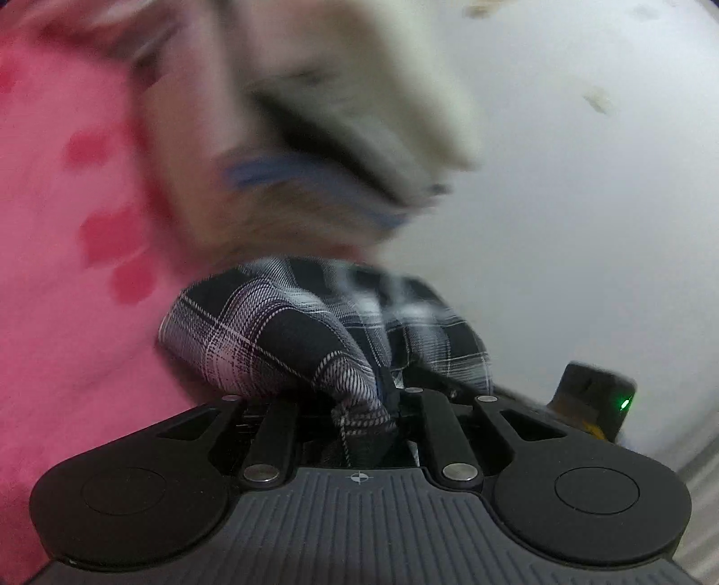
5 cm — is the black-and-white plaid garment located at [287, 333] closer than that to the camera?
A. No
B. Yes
A. No
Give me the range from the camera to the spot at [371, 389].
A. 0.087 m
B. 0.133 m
A. 0.087 m
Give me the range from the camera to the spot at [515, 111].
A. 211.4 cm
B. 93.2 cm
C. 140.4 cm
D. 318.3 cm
B. 93.2 cm
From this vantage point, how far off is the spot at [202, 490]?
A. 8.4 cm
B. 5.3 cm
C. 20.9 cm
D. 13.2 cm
B. 5.3 cm
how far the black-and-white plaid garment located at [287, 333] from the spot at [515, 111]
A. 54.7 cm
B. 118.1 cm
B. 118.1 cm
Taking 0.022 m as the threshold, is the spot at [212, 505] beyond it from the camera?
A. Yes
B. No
A. Yes
